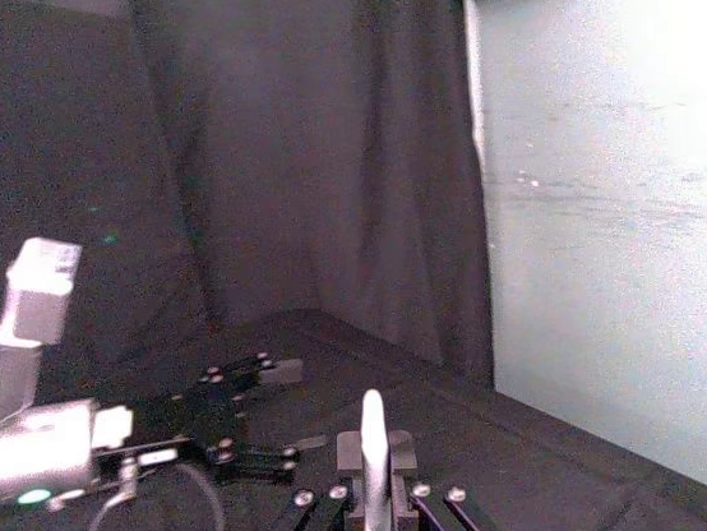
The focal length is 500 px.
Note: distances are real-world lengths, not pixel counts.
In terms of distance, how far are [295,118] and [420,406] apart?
0.484 metres

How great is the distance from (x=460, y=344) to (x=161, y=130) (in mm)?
619

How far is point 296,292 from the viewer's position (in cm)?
88.3

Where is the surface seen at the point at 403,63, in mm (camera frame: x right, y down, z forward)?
(81, -325, 804)

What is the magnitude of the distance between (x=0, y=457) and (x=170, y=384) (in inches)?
15.42

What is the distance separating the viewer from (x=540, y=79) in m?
0.745

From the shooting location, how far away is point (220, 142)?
2.495 ft

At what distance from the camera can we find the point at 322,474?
1.519 feet

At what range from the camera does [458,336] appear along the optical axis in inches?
36.45

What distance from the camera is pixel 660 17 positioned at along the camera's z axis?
603 millimetres

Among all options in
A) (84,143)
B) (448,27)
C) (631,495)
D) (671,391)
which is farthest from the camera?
(448,27)

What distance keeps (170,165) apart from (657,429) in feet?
2.665

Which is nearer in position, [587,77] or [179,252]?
[587,77]

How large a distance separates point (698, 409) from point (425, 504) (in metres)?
0.729

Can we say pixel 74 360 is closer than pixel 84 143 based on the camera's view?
No

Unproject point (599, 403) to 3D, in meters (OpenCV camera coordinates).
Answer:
(0.390, 0.221, 0.808)

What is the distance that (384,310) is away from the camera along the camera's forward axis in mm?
922

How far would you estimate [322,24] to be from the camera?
760 millimetres

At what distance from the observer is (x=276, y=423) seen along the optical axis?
55.4 cm

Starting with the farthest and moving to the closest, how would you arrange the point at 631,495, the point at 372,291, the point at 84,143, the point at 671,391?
the point at 372,291 > the point at 671,391 > the point at 84,143 > the point at 631,495

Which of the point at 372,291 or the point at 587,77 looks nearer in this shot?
the point at 587,77

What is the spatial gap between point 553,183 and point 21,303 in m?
0.723

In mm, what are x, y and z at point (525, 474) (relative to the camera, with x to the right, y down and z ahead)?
(146, 178, 431)
